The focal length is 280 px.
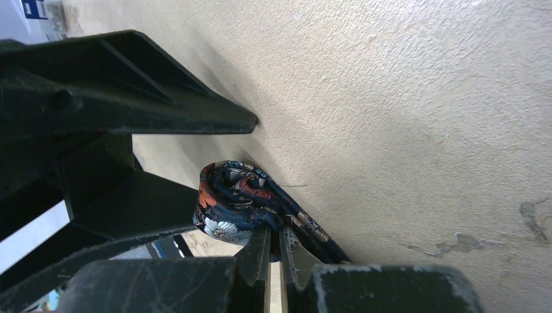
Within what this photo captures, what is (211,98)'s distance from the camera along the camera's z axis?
0.147 m

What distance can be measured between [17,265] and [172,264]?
0.150 meters

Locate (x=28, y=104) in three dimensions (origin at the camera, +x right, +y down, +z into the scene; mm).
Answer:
(-85, -19, 94)

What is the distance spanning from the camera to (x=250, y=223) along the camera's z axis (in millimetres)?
136

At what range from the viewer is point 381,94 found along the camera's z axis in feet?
0.320

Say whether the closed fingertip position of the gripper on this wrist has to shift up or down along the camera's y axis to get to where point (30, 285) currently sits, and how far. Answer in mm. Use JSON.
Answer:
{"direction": "down", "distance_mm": 21}

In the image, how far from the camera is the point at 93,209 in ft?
0.534

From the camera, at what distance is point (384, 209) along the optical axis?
10.9cm

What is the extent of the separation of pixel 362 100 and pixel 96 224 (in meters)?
0.153

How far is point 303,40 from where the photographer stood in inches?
4.52

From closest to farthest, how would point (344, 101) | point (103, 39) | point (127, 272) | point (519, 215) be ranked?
point (127, 272) → point (519, 215) → point (344, 101) → point (103, 39)

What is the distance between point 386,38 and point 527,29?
0.117 ft

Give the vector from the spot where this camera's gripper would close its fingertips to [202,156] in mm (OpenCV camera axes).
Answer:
(-56, -38, 65)

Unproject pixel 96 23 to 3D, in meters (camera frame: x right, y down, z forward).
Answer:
(-0.205, -0.152, 0.310)

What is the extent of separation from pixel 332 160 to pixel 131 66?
10.1cm

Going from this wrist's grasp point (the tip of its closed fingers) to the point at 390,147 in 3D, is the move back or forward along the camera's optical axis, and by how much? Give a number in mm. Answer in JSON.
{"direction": "back", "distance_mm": 45}

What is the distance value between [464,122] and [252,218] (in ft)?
0.311

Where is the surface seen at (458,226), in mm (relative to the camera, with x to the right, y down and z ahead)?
(58, 22, 91)

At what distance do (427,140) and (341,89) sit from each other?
1.44 inches

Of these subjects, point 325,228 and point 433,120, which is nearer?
point 433,120

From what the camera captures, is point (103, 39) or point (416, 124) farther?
point (103, 39)

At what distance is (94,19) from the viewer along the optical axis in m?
0.312

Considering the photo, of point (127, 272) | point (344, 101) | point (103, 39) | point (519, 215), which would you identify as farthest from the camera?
point (103, 39)

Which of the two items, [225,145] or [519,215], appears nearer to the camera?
[519,215]

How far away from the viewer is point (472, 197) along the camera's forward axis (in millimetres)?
86

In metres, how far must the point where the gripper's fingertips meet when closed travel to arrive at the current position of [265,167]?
0.034

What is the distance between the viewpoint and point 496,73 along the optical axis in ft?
0.240
